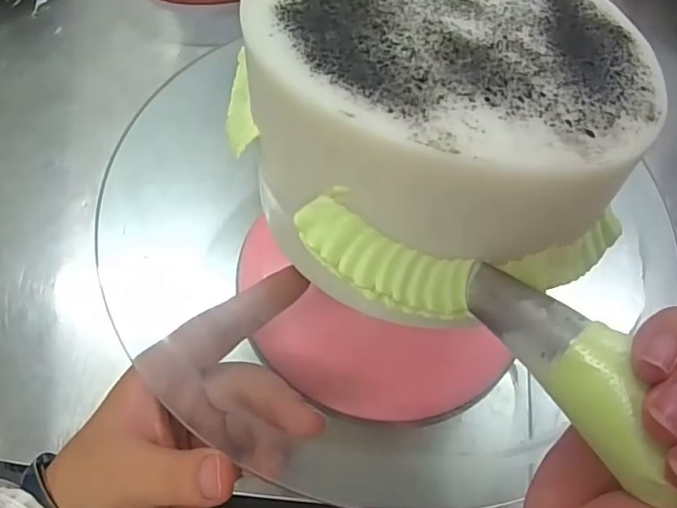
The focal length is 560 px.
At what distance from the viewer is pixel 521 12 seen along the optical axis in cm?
17.9

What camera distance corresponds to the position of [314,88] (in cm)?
14.9

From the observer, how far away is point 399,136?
0.141 metres

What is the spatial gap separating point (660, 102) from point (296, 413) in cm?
18.0

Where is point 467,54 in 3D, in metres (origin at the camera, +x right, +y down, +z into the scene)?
(0.039, -0.063, 0.162)

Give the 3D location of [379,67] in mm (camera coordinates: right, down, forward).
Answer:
(12, -54, 155)

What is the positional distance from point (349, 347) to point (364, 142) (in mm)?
150

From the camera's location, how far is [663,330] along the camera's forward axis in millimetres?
127

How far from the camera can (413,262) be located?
175 millimetres

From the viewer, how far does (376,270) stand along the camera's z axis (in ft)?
0.575

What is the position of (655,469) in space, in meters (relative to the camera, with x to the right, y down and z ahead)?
(0.079, 0.048, 0.113)

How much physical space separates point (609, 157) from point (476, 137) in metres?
0.040

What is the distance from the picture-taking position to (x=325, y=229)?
17.5 cm

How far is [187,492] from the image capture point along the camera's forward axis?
18.7cm

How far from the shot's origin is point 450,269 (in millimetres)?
175
